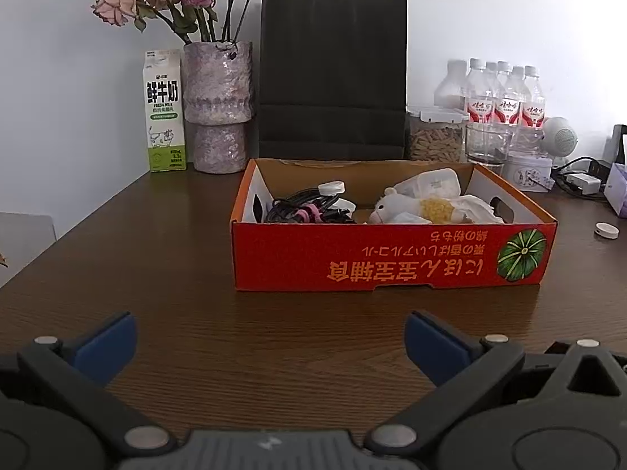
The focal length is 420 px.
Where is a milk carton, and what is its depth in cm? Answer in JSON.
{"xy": [163, 111], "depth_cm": 76.3}
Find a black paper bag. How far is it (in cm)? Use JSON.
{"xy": [333, 74], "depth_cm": 69.0}
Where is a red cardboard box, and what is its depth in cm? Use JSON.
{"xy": [388, 258], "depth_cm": 37.5}
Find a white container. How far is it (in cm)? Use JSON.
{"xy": [434, 182], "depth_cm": 49.8}
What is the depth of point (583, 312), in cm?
32.7
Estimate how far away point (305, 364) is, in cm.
30.2
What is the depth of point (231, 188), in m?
0.700
